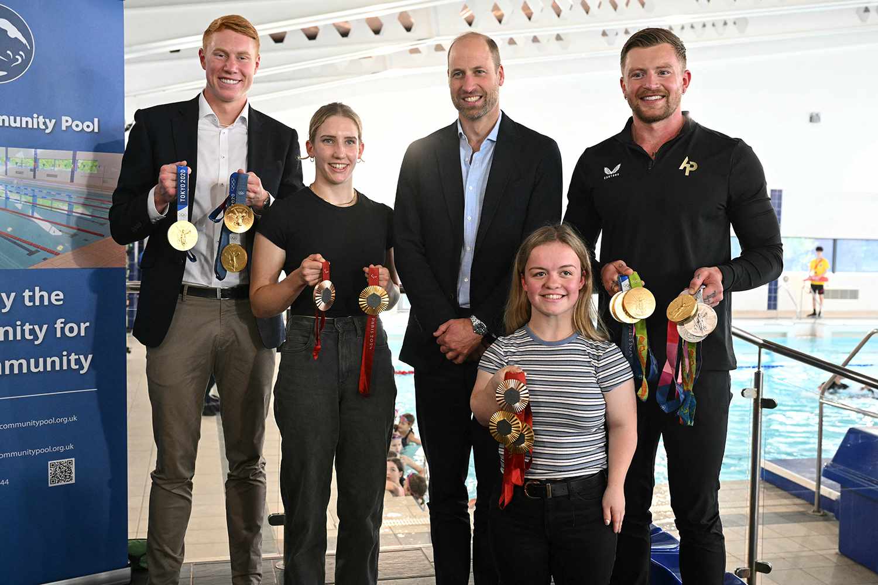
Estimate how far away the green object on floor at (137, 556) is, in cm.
301.0
